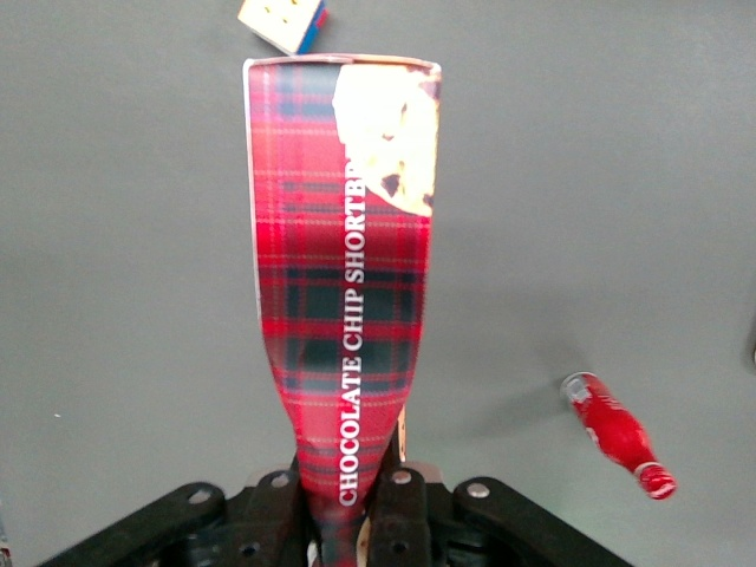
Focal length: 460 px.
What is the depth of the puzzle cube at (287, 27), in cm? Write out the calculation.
Actual span ≈ 7.0 cm
Endpoints: (247, 27), (320, 27)
Apparent span = 320 - 247 = 73 px
Distance from the camera = focal length × actual span / apparent span = 460 × 7.0 / 73 = 44.1 cm
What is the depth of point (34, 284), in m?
0.525
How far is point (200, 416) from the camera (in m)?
0.581
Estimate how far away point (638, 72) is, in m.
0.486
